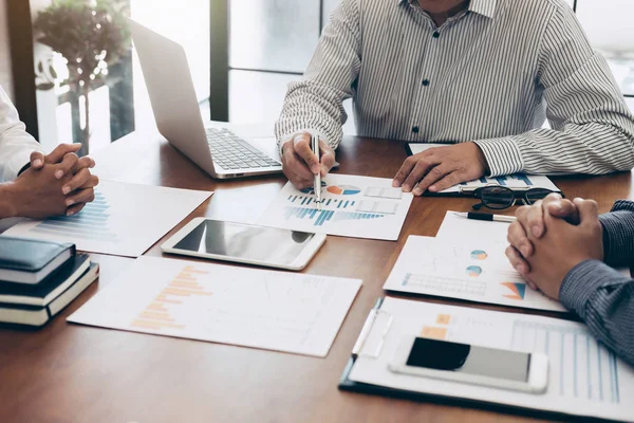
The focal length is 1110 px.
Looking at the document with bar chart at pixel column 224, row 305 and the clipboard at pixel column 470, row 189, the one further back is the clipboard.
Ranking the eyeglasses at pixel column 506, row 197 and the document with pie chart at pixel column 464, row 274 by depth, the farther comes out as the eyeglasses.
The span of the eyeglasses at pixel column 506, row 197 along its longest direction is 12 cm.
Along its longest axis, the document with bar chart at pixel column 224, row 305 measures 34 cm.
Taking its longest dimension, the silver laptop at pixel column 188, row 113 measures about 32 cm.
